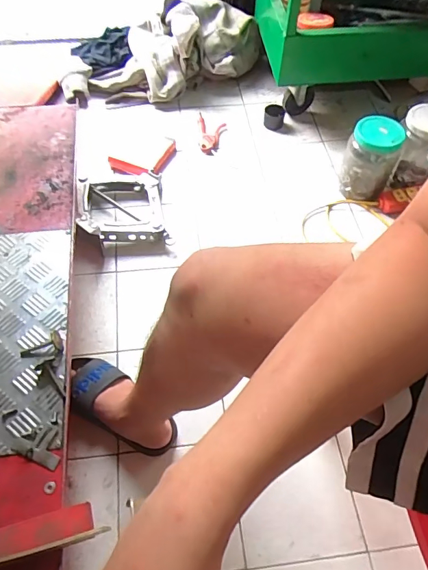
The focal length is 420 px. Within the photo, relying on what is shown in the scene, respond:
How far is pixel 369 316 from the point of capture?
24.9cm

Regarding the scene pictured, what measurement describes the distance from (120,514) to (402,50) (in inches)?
49.52

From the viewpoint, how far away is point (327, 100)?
48.51 inches

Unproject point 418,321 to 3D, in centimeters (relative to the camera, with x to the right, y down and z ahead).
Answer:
(11.9, 2.2, 24.6)

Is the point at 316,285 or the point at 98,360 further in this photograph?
the point at 98,360

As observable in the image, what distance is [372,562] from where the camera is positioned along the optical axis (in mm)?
660

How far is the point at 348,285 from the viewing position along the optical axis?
26.6 cm

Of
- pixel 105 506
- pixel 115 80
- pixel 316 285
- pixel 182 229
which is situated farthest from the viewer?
pixel 115 80

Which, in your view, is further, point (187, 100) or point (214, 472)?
point (187, 100)

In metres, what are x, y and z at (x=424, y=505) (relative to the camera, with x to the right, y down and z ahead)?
(0.181, 0.190, 0.357)

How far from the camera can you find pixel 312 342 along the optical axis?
0.25m

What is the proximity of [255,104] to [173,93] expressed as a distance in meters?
0.25

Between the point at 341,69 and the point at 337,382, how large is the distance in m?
1.12

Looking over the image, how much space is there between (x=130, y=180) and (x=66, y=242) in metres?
0.35

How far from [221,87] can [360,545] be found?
3.945 ft

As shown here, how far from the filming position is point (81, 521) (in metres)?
0.50

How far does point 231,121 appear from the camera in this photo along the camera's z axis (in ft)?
4.02

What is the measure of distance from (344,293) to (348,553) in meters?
0.61

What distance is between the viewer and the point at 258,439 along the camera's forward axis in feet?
0.72

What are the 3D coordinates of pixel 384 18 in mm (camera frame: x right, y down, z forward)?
(451, -704, 1140)

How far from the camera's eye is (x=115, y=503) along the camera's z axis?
68.7 centimetres

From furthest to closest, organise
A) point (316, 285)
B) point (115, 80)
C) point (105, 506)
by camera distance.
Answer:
point (115, 80) → point (105, 506) → point (316, 285)

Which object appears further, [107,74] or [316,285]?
[107,74]
